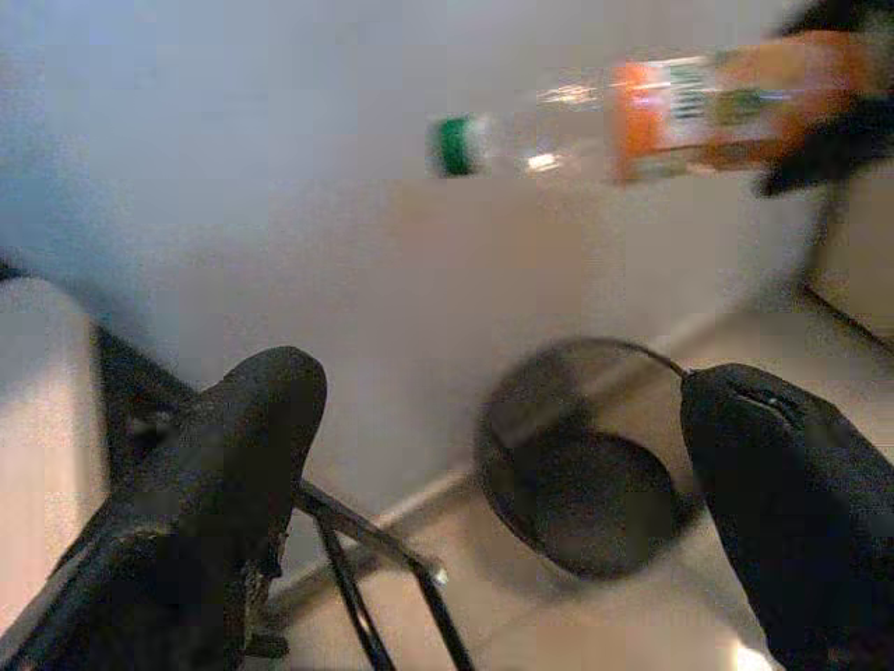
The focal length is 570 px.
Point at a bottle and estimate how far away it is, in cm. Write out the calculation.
Position in the image: (728, 111)
Endpoints: (648, 62), (668, 176)
Apparent size = √((668 - 648)² + (176 - 62)²) = 116 px
Physical size ≈ 4.7 cm
Distance from the camera = focal length · physical size / apparent size = 570 · 4.7 / 116 = 23.1 cm
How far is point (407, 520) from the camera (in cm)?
83.8
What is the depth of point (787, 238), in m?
0.82
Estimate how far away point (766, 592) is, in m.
0.07
